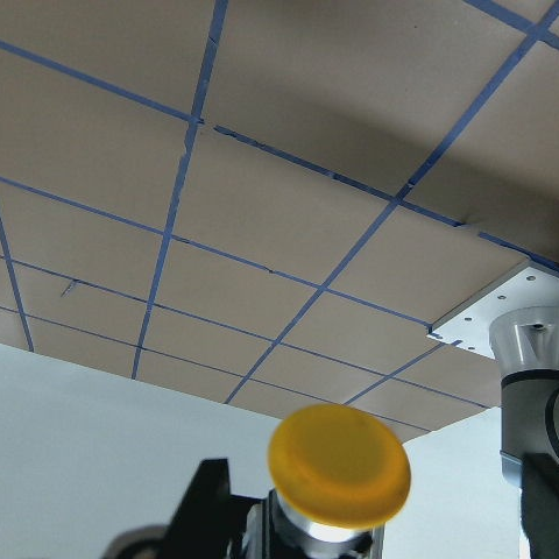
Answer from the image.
Q: Tell me the width of the yellow button in the real world. [cm] Leave out the unit.
A: 5.3
Q: What's the depth of the yellow button in this frame (cm)? Leave out the unit.
A: 19.8
